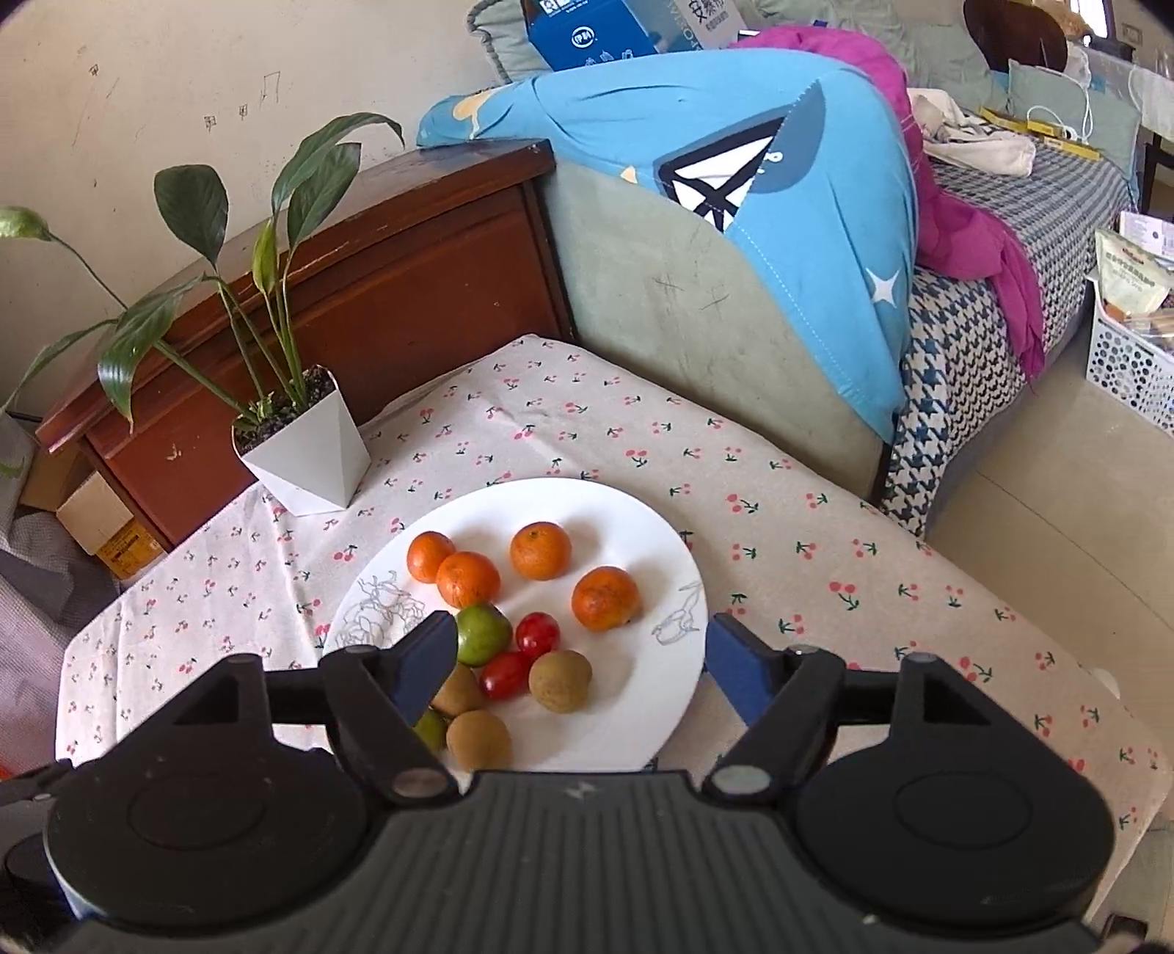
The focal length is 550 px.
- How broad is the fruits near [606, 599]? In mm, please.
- It measures about 31 millimeters.
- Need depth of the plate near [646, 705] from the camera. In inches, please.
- Depth: 8.6 inches.
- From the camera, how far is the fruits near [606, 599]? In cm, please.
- Its depth is about 23.9 centimeters.
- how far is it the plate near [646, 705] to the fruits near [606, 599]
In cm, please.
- The distance is about 5.0 centimeters.
